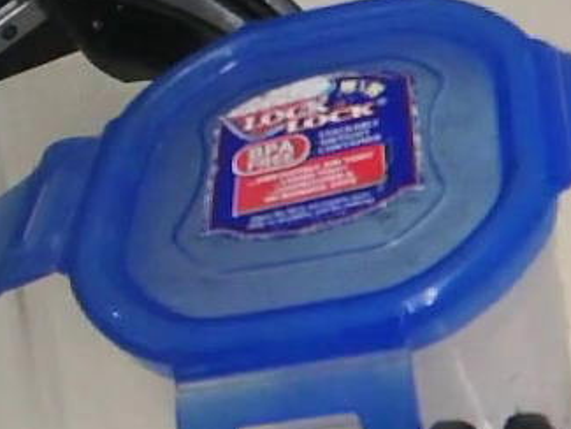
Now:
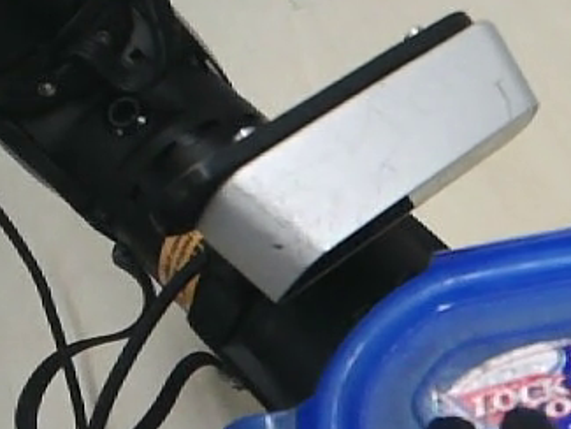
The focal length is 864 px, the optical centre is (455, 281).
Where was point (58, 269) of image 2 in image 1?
hidden
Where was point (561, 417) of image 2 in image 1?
[315, 128]
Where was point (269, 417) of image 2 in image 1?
[82, 139]
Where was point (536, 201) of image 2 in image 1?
hidden
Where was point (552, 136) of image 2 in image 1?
hidden
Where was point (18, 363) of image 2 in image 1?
hidden
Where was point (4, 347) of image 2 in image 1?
hidden
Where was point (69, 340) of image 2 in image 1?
hidden
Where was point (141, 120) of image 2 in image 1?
moved
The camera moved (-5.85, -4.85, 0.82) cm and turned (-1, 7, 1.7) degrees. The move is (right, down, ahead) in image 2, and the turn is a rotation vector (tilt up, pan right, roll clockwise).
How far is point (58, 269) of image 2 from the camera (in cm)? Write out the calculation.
Same point in image 1: hidden, so can't triangulate
Depth by eye ≈ 40.2 cm
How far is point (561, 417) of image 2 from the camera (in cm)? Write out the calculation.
Same point in image 1: (315, 128)
Lens distortion: small
Corrected for the turn = (315, 128) rotated by (1, -7, -1.7) degrees = (198, 114)
Parallax in x = 198 − 561 = -363 px
Pixels from centre = 198 − 455 = -257 px
Depth = (focal length × move right − pixels from centre × move ahead) ÷ parallax = (864 × (-5.85) − (-257) × 0.82) ÷ (-363) = (-5054.4 − (-210.74)) ÷ (-363) = -4843.66 ÷ (-363) = 13.3 cm
